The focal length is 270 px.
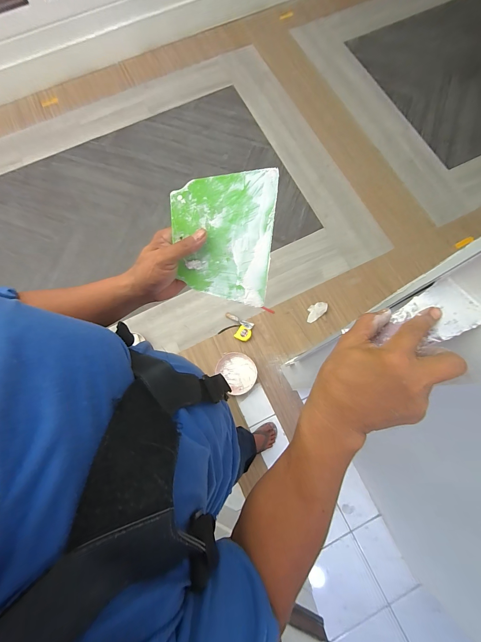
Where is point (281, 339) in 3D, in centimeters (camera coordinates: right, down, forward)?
(21.4, 9.9, 141.1)

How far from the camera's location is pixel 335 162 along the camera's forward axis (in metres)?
1.769

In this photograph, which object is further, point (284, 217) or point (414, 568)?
point (284, 217)

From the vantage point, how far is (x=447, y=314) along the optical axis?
261 mm

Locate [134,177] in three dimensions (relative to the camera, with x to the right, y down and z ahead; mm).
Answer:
(-664, -898, 1683)

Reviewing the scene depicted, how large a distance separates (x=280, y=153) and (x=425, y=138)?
0.944m

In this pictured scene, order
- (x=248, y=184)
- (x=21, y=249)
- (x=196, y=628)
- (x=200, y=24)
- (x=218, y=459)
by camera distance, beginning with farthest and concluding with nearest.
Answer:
(x=200, y=24)
(x=21, y=249)
(x=218, y=459)
(x=248, y=184)
(x=196, y=628)

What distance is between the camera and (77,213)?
61.36 inches

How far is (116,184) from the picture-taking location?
1.663m

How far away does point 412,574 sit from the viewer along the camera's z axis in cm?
113.3

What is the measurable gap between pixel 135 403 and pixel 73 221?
1.673 metres

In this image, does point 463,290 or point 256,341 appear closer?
point 463,290

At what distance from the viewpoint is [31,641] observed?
0.448ft

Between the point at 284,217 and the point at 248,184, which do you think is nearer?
the point at 248,184

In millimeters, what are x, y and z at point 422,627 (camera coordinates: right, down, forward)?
(744, 1250, 1097)

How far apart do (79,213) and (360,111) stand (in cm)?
191.9

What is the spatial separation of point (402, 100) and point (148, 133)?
1.674 meters

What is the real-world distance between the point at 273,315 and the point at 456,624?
56.21 inches

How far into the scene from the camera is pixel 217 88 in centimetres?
175.6

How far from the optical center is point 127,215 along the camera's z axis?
1555 mm

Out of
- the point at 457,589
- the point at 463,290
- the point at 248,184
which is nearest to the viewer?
the point at 463,290

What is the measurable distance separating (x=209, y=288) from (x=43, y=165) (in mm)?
1952

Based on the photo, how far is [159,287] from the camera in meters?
0.362
